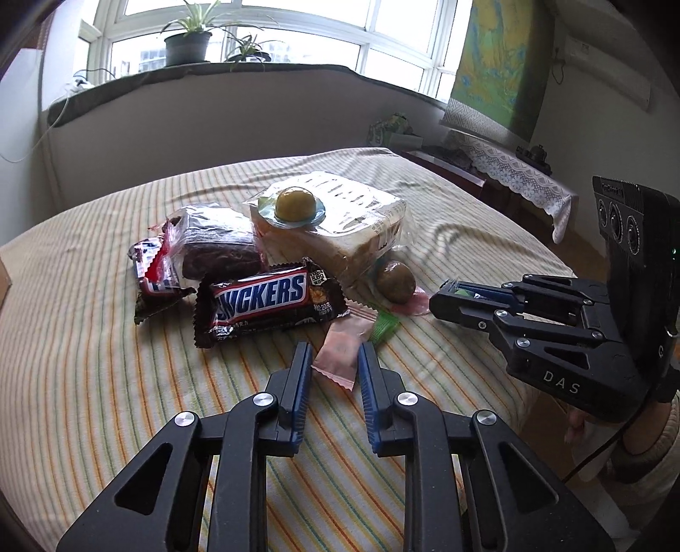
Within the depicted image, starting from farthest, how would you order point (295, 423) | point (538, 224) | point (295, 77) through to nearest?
point (538, 224), point (295, 77), point (295, 423)

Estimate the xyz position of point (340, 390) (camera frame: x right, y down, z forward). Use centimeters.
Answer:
(0.2, 5.1, 11.7)

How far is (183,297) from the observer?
130mm

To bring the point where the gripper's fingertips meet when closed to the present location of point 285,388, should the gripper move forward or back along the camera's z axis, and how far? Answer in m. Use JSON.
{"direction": "back", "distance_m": 0.045}

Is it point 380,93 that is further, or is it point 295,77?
point 380,93

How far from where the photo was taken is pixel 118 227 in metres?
0.18

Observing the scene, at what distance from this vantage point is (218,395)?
4.05 inches

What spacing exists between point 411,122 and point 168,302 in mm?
1116

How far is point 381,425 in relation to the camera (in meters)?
0.07

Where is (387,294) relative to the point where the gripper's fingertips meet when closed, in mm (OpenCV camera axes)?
(33, -27, 34)

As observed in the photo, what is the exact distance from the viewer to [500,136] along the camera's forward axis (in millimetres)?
1250

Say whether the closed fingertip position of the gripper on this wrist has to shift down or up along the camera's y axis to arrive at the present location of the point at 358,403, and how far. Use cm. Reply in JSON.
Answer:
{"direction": "down", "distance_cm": 2.1}

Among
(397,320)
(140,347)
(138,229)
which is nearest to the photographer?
(140,347)

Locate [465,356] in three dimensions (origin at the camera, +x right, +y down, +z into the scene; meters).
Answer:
(0.079, 0.045, 0.141)

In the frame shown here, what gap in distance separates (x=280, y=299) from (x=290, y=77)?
2.470 ft

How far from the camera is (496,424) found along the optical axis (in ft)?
0.20

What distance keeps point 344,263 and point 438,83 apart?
232.7cm

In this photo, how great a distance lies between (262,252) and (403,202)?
11.2 cm

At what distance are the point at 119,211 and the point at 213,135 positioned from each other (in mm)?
505

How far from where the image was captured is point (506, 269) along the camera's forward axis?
0.744 ft

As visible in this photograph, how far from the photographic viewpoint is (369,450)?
96 mm

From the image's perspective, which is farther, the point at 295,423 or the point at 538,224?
the point at 538,224

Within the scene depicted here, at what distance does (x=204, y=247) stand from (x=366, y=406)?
115 mm

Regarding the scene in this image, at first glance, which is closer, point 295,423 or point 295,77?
point 295,423

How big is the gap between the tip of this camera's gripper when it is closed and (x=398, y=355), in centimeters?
3.6

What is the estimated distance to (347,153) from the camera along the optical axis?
40.3 centimetres

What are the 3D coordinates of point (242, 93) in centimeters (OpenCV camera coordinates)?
(-24.9, -51.1, 53.5)
